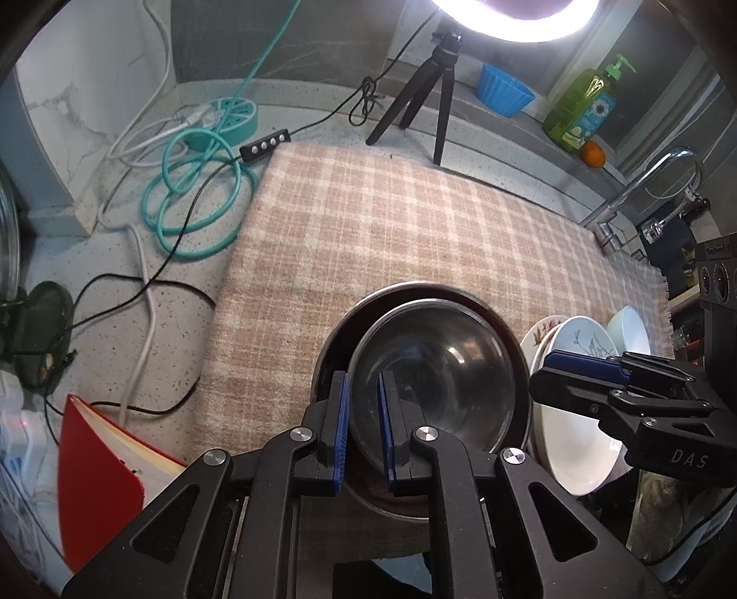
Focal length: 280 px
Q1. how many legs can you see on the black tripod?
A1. three legs

Q2. So how far away from us is the spot at pixel <529, 268> in this picture? Answer in centimeters.
A2. 30.2

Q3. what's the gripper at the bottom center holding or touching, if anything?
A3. Its open jaws are around the rim of the inner metal bowl, but it's not clear if they're touching it.

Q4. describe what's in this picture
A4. Black robot grippers reach over a counter with a plaid cloth, nested metal bowls and a stack of white dishes, with cables on the left and a lit ring light, a soap bottle and a faucet at the back.

